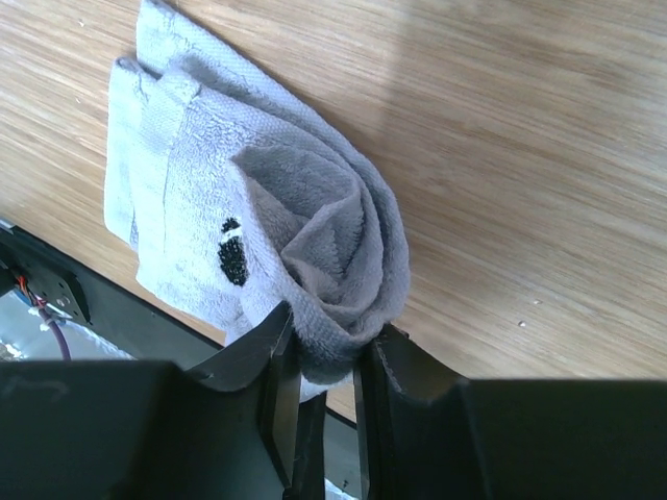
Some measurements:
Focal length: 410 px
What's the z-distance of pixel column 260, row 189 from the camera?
Its depth is about 13.8 cm.
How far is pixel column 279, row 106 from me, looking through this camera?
Looks like 13.8 cm.
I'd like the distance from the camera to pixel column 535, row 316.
It's roughly 14.5 cm from the lens.
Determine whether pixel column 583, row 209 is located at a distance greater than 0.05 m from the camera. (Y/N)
Y
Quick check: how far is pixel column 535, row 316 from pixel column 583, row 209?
Just about 4.6 cm.
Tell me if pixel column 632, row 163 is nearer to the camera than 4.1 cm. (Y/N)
N
